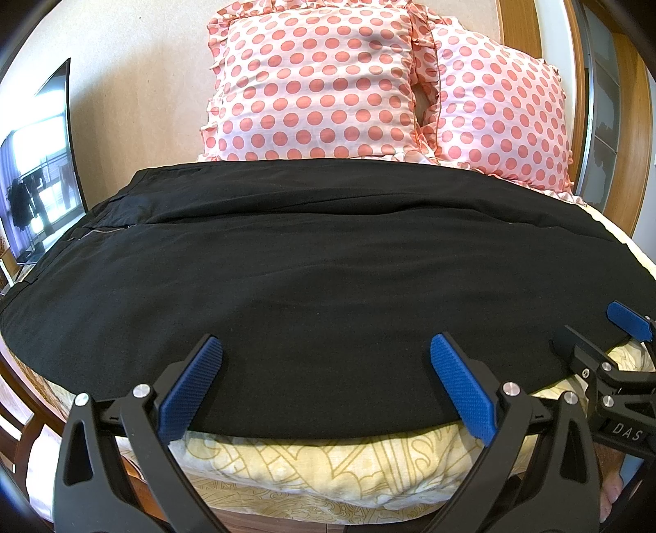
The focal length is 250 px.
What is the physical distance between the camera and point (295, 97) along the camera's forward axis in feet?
1.275

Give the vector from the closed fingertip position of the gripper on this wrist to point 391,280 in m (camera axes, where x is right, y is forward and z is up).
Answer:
(0.040, 0.021, 0.028)

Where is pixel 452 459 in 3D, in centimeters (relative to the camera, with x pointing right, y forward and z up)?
(4.8, 6.7, -7.3)

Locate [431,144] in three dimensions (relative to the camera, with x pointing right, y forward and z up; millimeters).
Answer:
(227, 467, 269)

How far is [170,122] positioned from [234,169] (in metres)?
0.379

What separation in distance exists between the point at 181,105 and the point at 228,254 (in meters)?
0.613

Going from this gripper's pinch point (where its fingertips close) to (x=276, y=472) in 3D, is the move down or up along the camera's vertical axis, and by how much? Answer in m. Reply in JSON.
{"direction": "down", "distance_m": 0.039}

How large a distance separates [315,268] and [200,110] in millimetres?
622

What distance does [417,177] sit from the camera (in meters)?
0.276

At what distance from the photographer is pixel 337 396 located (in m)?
0.092

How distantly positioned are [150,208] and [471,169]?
0.533 m

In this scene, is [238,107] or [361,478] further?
[238,107]

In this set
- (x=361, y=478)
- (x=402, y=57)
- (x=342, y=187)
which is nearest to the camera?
(x=361, y=478)

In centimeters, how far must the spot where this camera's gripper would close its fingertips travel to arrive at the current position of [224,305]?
5.9

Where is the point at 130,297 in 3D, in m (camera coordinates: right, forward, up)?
(-0.132, 0.129, -0.020)

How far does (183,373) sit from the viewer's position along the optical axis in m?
0.076

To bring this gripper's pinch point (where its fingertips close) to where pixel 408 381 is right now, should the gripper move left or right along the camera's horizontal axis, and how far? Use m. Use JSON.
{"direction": "right", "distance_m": 0.035}

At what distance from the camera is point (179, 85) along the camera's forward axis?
1.469 ft

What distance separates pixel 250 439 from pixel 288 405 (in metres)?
0.021

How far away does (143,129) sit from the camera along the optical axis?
0.503 meters

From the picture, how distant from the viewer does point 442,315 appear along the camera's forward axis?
12.6cm

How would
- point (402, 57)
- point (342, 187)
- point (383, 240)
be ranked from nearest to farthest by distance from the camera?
point (383, 240) < point (342, 187) < point (402, 57)

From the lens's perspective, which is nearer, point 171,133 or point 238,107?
point 238,107

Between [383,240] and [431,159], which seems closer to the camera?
[383,240]

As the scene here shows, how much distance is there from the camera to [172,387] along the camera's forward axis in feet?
0.221

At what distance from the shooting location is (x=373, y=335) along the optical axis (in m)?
0.118

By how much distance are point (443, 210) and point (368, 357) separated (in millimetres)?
178
